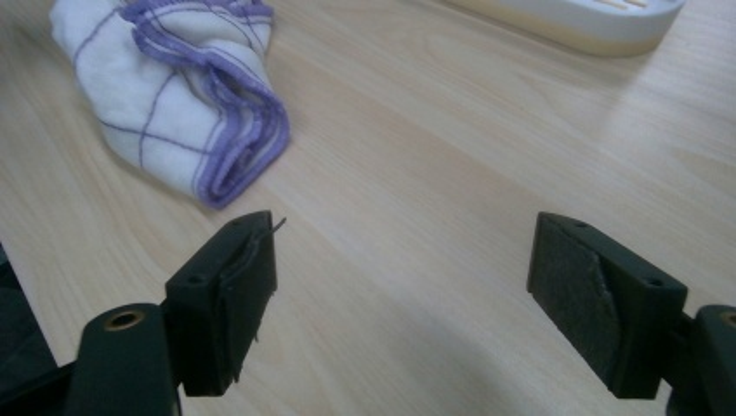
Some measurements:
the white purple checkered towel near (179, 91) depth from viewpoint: 193 millimeters
